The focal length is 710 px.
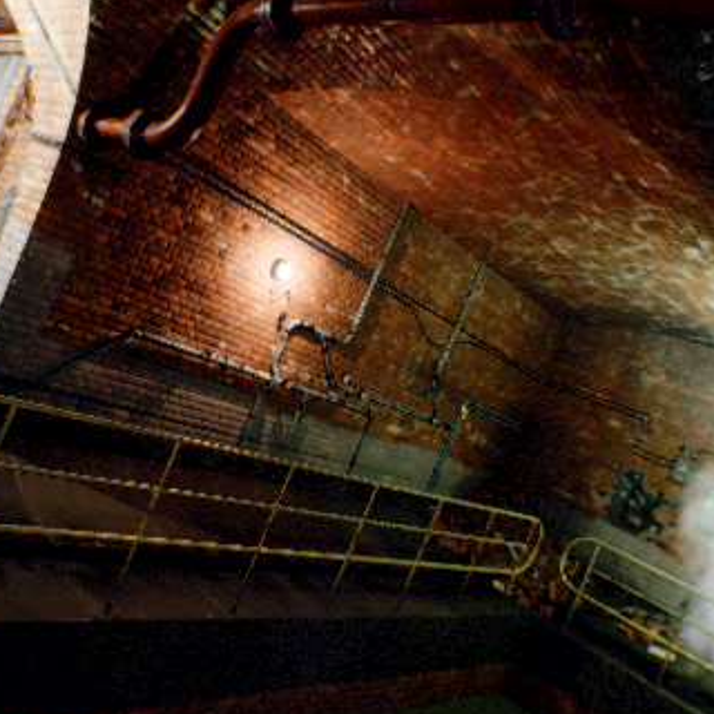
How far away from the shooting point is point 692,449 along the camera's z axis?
12.1m

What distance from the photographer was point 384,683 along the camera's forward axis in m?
8.14

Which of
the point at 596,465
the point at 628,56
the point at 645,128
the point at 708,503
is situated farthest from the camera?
the point at 596,465

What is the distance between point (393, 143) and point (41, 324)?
414 cm

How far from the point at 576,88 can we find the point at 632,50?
99 centimetres

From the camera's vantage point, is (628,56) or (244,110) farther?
(244,110)

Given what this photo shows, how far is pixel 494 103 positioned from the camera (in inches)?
241

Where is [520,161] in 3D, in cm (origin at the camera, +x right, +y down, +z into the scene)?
(161, -198, 724)

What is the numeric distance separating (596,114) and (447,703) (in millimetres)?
7334

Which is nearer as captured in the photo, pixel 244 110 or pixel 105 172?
pixel 105 172

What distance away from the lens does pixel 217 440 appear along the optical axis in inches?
325

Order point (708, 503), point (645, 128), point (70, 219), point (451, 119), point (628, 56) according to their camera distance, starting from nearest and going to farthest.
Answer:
point (628, 56)
point (645, 128)
point (70, 219)
point (451, 119)
point (708, 503)

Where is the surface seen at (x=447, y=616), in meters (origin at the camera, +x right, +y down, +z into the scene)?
(1.00, 2.98, 8.61)

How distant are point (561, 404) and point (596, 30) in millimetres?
10025

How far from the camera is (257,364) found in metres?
8.35

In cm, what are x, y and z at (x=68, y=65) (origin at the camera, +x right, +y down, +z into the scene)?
(-234, -236, 544)

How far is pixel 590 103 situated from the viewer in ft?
17.1

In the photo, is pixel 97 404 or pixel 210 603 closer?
pixel 210 603

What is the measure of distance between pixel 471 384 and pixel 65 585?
8.18 metres

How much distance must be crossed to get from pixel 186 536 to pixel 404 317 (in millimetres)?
4695

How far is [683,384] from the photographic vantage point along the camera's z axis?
40.7ft

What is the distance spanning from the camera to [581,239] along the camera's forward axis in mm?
9103

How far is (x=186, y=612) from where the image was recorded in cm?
550
